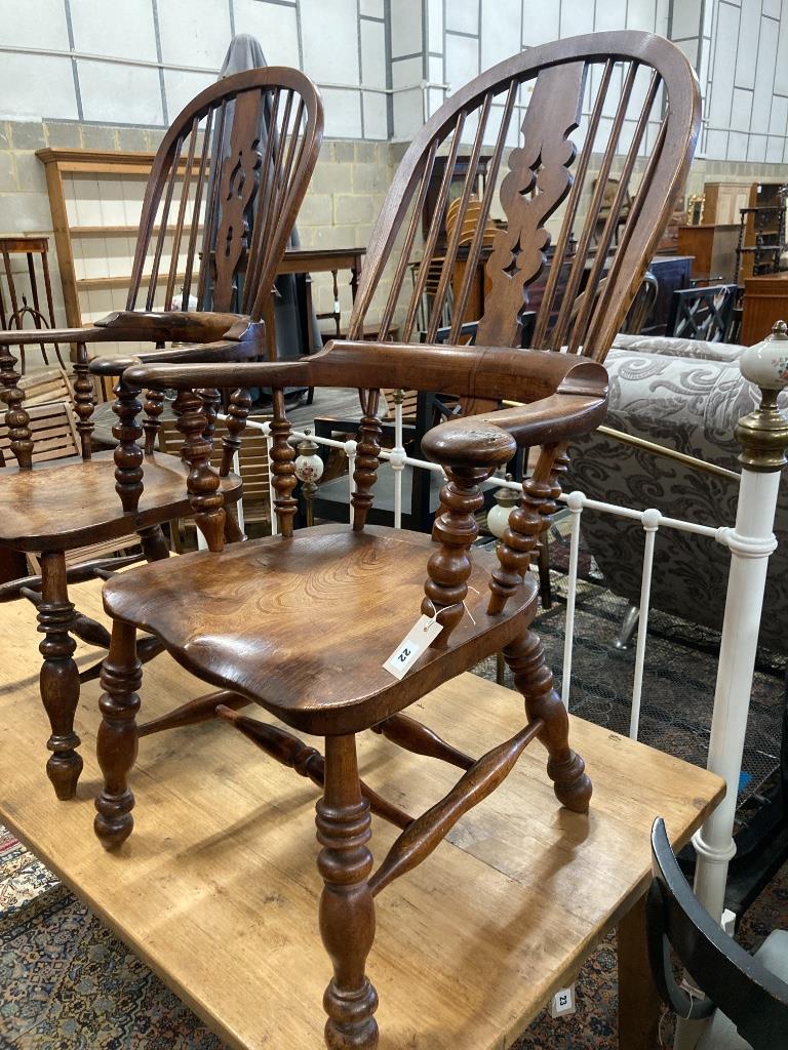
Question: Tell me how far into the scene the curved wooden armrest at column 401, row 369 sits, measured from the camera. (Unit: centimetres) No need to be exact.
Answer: Roughly 156 cm

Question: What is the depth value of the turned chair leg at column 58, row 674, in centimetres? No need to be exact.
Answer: Roughly 151 cm

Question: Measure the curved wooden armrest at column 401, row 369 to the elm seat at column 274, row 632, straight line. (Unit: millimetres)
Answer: Roughly 458 mm

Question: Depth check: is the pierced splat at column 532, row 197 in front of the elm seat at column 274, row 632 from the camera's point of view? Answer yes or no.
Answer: No

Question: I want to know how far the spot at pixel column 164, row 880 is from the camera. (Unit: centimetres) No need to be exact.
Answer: Roughly 143 cm

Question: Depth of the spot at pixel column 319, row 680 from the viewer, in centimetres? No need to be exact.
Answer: Roughly 118 cm

